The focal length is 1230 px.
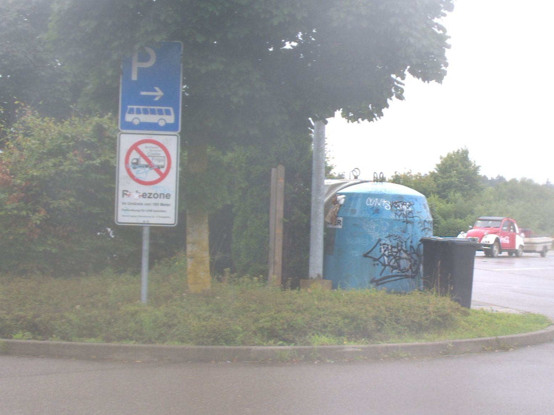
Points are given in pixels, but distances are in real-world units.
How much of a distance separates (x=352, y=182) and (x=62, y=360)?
7.99 meters

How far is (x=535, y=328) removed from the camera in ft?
45.8

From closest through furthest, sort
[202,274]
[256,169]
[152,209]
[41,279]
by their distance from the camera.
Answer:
[152,209], [202,274], [41,279], [256,169]

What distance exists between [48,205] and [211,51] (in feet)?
16.6

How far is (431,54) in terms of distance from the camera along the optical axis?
37.9ft

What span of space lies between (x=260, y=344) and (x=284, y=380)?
1.46 m

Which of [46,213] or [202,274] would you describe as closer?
[202,274]

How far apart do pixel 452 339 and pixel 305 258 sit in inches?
192

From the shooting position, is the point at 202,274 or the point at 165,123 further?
the point at 202,274

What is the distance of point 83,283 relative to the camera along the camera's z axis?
14.8 metres

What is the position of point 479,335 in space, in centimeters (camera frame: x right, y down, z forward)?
(209, 132, 1271)

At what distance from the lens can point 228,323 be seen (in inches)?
450

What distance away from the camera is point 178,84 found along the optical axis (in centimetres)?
1197

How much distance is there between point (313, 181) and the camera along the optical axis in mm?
16946

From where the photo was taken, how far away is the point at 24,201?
15789 millimetres

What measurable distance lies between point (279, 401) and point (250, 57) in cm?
414

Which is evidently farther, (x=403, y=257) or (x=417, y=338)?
(x=403, y=257)

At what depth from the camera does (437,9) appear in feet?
40.2

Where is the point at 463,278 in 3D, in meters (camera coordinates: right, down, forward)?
(2.36, 0.89, 15.57)

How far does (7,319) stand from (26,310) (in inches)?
18.9

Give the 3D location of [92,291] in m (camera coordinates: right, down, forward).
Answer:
(-2.03, 0.92, 13.53)

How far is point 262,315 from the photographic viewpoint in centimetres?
1165

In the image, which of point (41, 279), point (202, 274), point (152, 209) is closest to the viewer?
point (152, 209)
